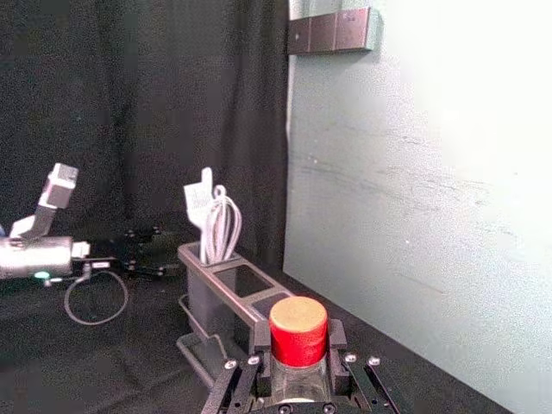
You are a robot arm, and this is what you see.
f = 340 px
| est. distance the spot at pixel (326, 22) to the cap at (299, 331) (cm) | 87 |
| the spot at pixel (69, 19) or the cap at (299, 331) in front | cap at (299, 331) |
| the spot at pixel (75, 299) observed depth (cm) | 58 |
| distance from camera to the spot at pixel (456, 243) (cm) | 73 |
